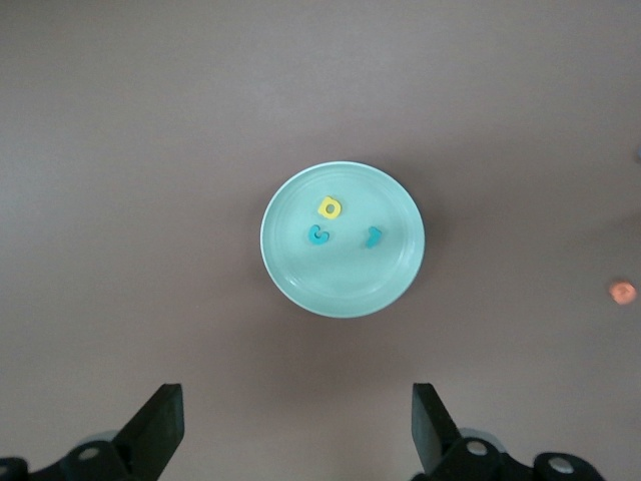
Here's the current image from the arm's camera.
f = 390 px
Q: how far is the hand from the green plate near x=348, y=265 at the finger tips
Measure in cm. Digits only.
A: 33.5
